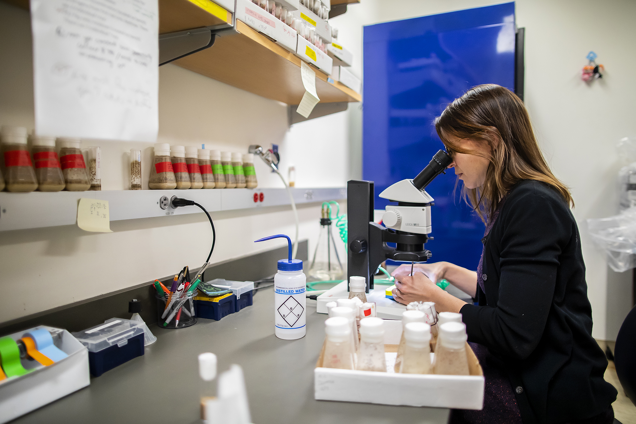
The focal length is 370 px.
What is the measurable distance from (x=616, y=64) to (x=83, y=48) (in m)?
3.11

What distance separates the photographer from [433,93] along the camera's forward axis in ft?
7.18

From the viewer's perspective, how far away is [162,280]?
41.9 inches

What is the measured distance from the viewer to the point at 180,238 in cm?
120

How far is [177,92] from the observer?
3.83 ft

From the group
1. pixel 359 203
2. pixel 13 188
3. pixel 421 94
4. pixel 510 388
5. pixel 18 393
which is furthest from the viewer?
pixel 421 94

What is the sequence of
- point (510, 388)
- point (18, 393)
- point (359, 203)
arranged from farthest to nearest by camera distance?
point (359, 203)
point (510, 388)
point (18, 393)

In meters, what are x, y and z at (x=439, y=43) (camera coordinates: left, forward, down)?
(-0.70, 2.15, -0.97)

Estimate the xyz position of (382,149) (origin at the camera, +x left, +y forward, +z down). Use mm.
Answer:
(-401, 2322, -385)

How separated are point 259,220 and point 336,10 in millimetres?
944

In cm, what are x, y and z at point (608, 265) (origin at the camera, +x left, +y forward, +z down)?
(-199, 256, 37)

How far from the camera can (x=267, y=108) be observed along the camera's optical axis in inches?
64.8

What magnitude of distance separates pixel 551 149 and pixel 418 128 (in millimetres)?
1109

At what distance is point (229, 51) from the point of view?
40.4 inches

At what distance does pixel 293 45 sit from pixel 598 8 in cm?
258

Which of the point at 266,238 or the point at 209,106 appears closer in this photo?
the point at 266,238

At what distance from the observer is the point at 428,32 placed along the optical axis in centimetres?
219

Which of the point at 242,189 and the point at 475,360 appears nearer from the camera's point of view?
the point at 475,360

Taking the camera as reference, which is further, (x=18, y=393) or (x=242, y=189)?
(x=242, y=189)

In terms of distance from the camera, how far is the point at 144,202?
0.99 meters

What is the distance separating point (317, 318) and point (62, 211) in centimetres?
69

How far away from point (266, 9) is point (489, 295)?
0.98 meters

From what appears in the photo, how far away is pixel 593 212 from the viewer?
101 inches
